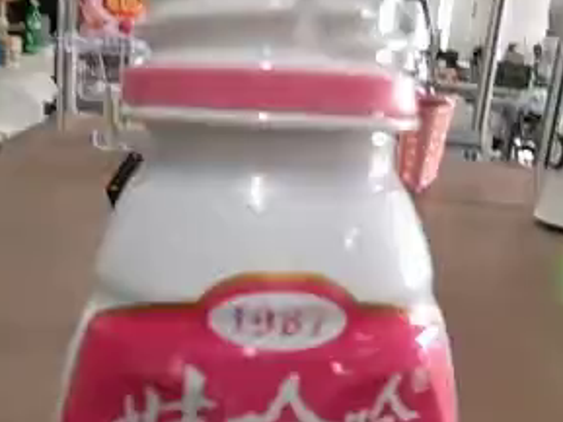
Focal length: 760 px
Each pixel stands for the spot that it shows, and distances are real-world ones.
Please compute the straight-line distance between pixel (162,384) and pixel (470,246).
about 0.973 m
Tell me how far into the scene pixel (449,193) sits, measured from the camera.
about 1.378 m
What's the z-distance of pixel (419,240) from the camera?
about 0.101 m
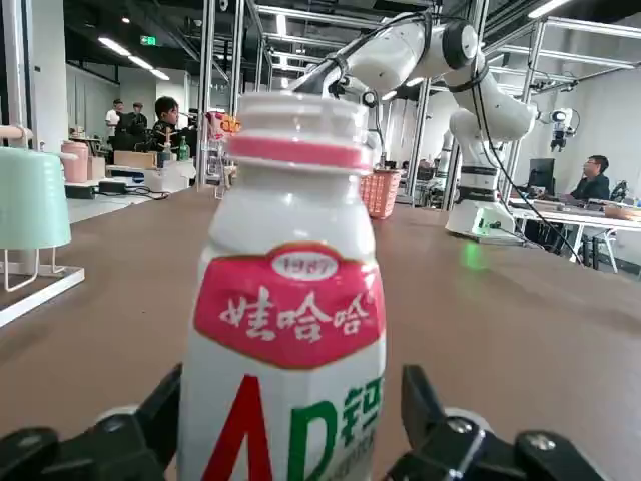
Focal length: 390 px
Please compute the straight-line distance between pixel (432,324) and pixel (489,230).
about 0.780 m
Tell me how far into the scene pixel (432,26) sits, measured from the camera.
about 0.847 m
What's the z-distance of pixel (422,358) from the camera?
about 0.389 m
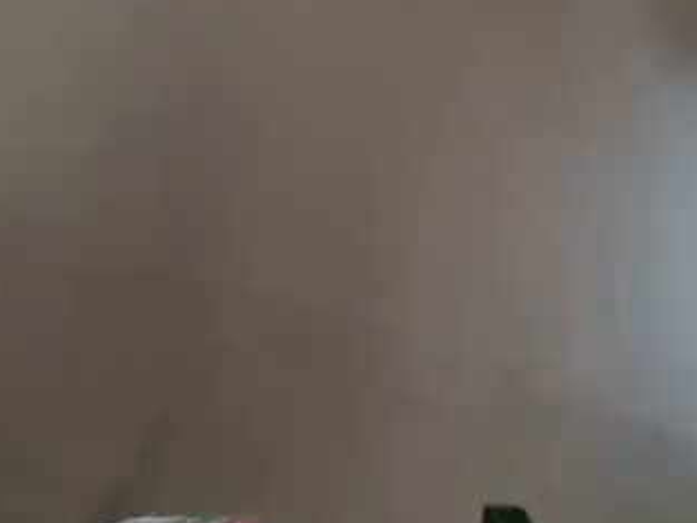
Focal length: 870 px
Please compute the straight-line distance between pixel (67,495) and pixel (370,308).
about 0.204 m
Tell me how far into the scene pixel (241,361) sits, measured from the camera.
about 0.477 m
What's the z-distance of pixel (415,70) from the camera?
about 0.592 m
